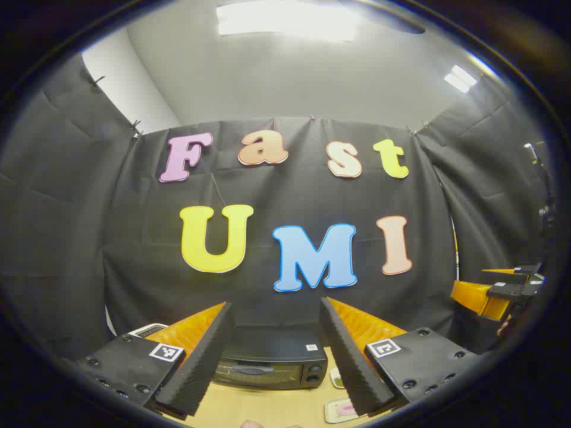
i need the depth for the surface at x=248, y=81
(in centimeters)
189.2 cm.

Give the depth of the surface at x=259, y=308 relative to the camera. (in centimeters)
71.6 cm.

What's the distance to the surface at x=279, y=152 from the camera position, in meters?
1.021 m.

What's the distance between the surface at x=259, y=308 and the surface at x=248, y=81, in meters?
2.743 m.

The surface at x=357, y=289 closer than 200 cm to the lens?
Yes.

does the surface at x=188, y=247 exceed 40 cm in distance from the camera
Yes.

